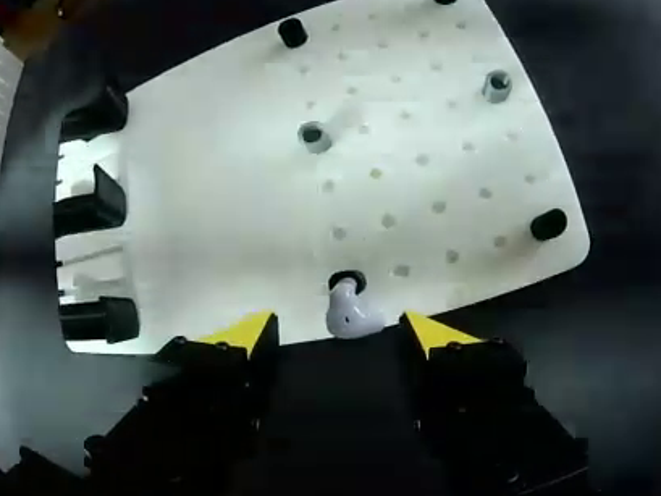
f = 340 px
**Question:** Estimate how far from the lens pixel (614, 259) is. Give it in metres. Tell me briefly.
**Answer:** About 0.111 m.

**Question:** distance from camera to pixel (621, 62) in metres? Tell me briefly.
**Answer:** The depth is 0.110 m.

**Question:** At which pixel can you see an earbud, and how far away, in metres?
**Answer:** (348, 309), 0.102 m

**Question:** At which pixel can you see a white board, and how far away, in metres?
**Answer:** (401, 165), 0.132 m

